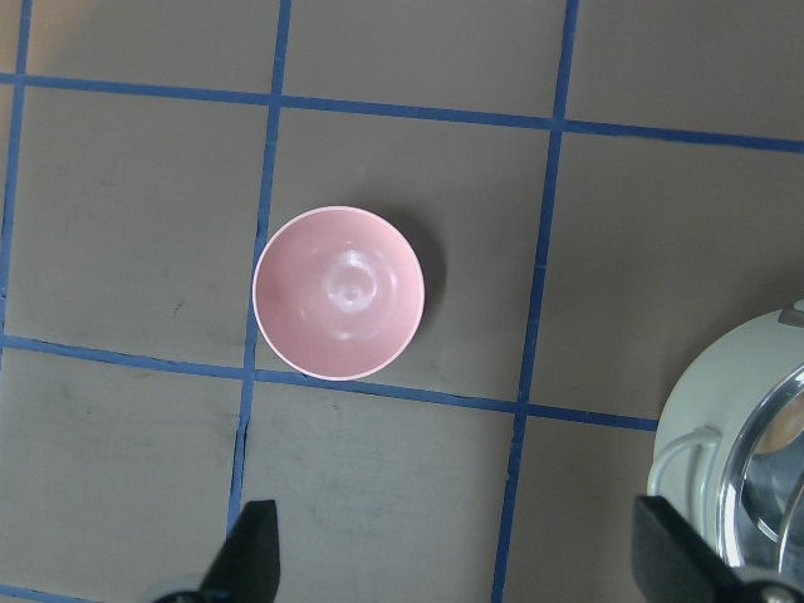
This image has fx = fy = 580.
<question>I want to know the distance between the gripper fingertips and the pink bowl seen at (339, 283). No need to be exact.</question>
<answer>Something like 35cm.</answer>
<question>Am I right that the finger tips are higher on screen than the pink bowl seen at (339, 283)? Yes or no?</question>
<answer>No.</answer>
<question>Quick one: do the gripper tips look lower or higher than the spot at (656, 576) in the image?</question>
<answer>The gripper tips are higher in the image.</answer>
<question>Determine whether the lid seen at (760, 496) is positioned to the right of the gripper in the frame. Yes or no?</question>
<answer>yes</answer>
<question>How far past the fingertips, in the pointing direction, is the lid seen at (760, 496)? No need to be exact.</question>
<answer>It's 26cm.</answer>
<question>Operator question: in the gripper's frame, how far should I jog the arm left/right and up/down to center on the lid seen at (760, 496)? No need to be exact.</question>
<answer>Move the gripper 26cm right and 12cm down.</answer>
